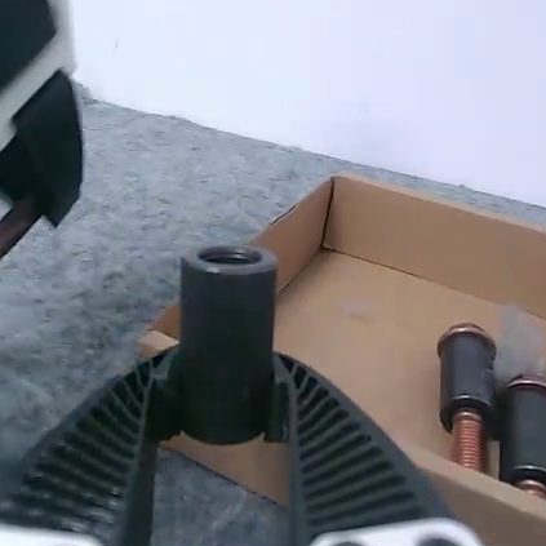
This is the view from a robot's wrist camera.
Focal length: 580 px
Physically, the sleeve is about 4 centimeters in length.
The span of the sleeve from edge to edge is 2 centimeters.
